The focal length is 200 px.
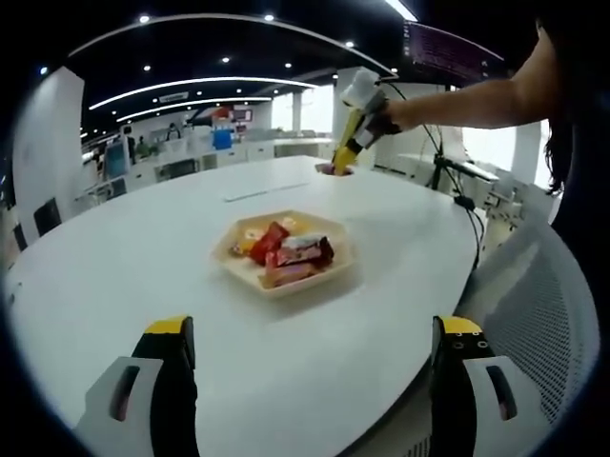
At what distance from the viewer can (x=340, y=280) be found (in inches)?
10.83

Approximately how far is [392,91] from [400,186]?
479.6 cm

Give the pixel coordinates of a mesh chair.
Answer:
[544, 314]

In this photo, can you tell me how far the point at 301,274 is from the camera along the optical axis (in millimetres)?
252

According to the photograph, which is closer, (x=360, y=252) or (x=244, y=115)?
(x=360, y=252)

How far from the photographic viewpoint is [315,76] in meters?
4.378

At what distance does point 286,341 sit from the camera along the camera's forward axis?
0.614ft

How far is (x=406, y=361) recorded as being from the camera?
0.521ft

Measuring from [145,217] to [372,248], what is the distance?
613 mm

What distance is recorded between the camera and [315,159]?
3.965ft

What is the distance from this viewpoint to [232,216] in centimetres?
45.3

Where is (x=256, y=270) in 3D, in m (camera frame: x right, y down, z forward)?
(-0.079, 0.056, 0.279)

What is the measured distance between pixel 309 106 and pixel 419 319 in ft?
20.408

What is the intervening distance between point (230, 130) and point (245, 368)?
2.658 metres

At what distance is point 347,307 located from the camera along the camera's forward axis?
0.757ft

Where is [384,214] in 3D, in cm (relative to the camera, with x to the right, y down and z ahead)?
(18.3, -4.4, 48.5)

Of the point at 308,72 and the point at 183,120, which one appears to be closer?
the point at 308,72

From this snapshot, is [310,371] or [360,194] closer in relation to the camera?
[310,371]
